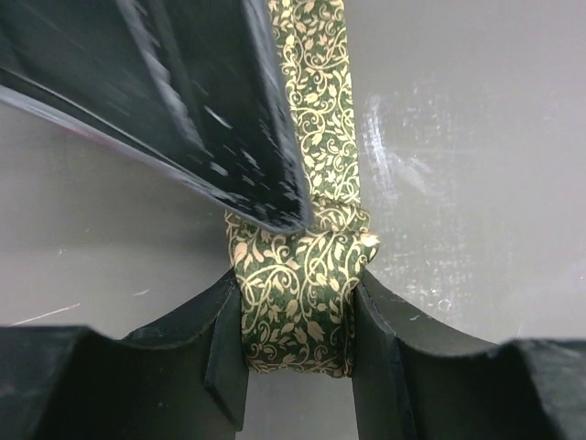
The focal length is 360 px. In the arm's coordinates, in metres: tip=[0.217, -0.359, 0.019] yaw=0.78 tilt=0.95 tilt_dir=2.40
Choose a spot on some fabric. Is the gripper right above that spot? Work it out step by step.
Fabric: pixel (298, 279)
Where the gripper would land: (301, 265)
Offset right in the picture ≈ 0.002 m
Offset up in the picture ≈ -0.002 m
Picture right, in the arm's axes = (cos(yaw), sin(yaw)) = (cos(0.78), sin(0.78)) = (0.711, 0.703)
Picture up, in the arm's axes = (-sin(yaw), cos(yaw)) = (-0.703, 0.711)
Move = offset right × picture right + offset up × picture up = 0.002 × (0.711, 0.703) + (-0.002) × (-0.703, 0.711) = (0.003, 0.000) m
New position = tip + move = (0.217, -0.359) + (0.003, 0.000) = (0.220, -0.359) m
Length of the move = √(0.003² + 0.000²) = 0.003 m
Lined up (within 0.02 m)? 0.003 < 0.02, so yes
